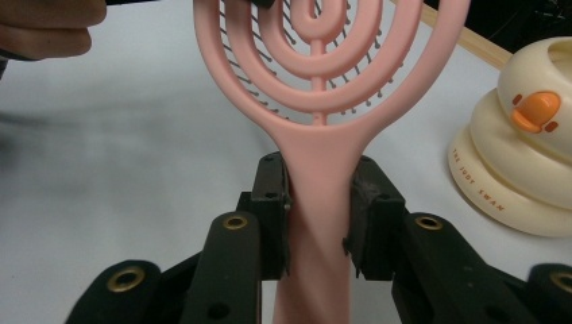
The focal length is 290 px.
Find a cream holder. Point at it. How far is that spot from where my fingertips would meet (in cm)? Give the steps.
Where the fingertips would meet: pixel (308, 178), depth ~ 11.2 cm
Cream holder: pixel (511, 149), depth ~ 17.0 cm
Forward = object depth - fingertip depth = 17.0 - 11.2 = 5.8 cm
Right of the fingertips ~ 12.4 cm
Down from the fingertips ~ -1.4 cm
Straight-line distance = sqrt(forward**2 + right**2 + down**2) = sqrt(5.8**2 + 12.4**2 + (-1.4)**2) = 13.8 cm
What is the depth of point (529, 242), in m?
0.196
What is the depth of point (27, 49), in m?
0.146
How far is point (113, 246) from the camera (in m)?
0.180
